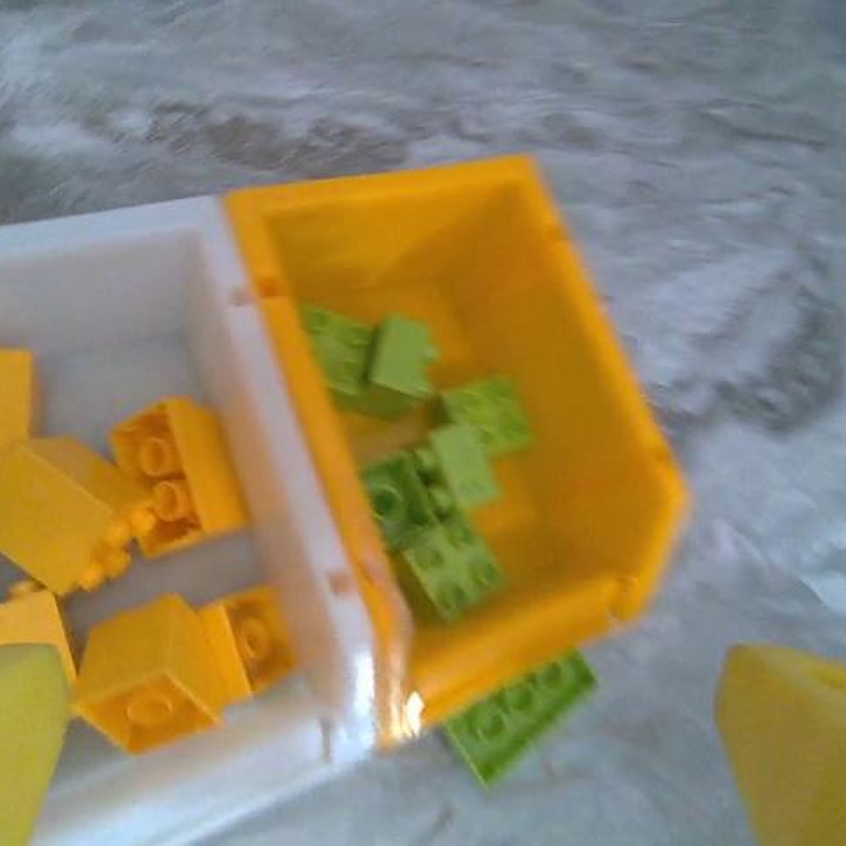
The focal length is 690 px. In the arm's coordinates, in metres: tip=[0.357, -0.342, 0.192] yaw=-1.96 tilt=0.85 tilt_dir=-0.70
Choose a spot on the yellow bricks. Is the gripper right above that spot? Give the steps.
Yellow bricks: at (99, 512)
Spot straight below the gripper: (247, 678)
Error right in the image ≈ -0.049 m
Error up in the image ≈ 0.047 m
Image right, in the arm's axes = (cos(yaw), sin(yaw)) = (cos(-1.96), sin(-1.96)) = (-0.379, -0.925)
Image up, in the arm's axes = (-sin(yaw), cos(yaw)) = (0.925, -0.379)
Move = error right × image right + error up × image up = -0.049 × (-0.379, -0.925) + 0.047 × (0.925, -0.379) = (0.062, 0.028) m
New position = tip + move = (0.357, -0.342) + (0.062, 0.028) = (0.419, -0.314) m
Length of the move = √(0.062² + 0.028²) = 0.068 m
Lined up (within 0.02 m)? 0.068 ≥ 0.02, so no
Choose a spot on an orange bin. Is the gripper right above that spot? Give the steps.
Orange bin: at (593, 415)
Spot straight below the gripper: (247, 678)
Error right in the image ≈ 0.118 m
Error up in the image ≈ 0.092 m
Image right, in the arm's axes = (cos(yaw), sin(yaw)) = (cos(-1.96), sin(-1.96)) = (-0.379, -0.925)
Image up, in the arm's axes = (-sin(yaw), cos(yaw)) = (0.925, -0.379)
Move = error right × image right + error up × image up = 0.118 × (-0.379, -0.925) + 0.092 × (0.925, -0.379) = (0.040, -0.144) m
New position = tip + move = (0.357, -0.342) + (0.040, -0.144) = (0.397, -0.486) m
Length of the move = √(0.040² + (-0.144)²) = 0.149 m
Lined up (within 0.02 m)? 0.149 ≥ 0.02, so no
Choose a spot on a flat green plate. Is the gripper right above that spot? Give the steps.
Flat green plate: at (522, 714)
Spot straight below the gripper: (247, 678)
Error right in the image ≈ 0.108 m
Error up in the image ≈ -0.013 m
Image right, in the arm's axes = (cos(yaw), sin(yaw)) = (cos(-1.96), sin(-1.96)) = (-0.379, -0.925)
Image up, in the arm's axes = (-sin(yaw), cos(yaw)) = (0.925, -0.379)
Move = error right × image right + error up × image up = 0.108 × (-0.379, -0.925) + (-0.013) × (0.925, -0.379) = (-0.053, -0.095) m
New position = tip + move = (0.357, -0.342) + (-0.053, -0.095) = (0.304, -0.437) m
Length of the move = √((-0.053)² + (-0.095)²) = 0.109 m
Lined up (within 0.02 m)? 0.109 ≥ 0.02, so no
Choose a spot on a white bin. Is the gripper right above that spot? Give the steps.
White bin: at (39, 291)
Spot straight below the gripper: (247, 678)
Error right in the image ≈ -0.074 m
Error up in the image ≈ 0.111 m
Image right, in the arm's axes = (cos(yaw), sin(yaw)) = (cos(-1.96), sin(-1.96)) = (-0.379, -0.925)
Image up, in the arm's axes = (-sin(yaw), cos(yaw)) = (0.925, -0.379)
Move = error right × image right + error up × image up = -0.074 × (-0.379, -0.925) + 0.111 × (0.925, -0.379) = (0.131, 0.026) m
New position = tip + move = (0.357, -0.342) + (0.131, 0.026) = (0.488, -0.316) m
Length of the move = √(0.131² + 0.026²) = 0.134 m
Lined up (within 0.02 m)? 0.134 ≥ 0.02, so no
